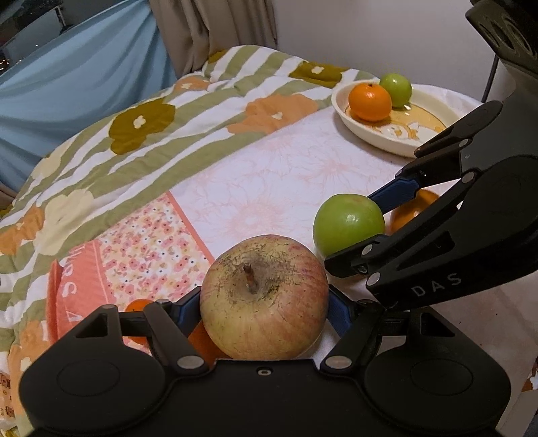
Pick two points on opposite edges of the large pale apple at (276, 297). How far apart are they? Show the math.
Physical size ≈ 6.4 cm
Edges: (200, 297), (328, 297)
Apparent size = 328 - 200 = 128 px
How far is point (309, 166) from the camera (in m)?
0.267
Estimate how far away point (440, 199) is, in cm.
8.9
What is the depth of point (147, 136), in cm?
69.3
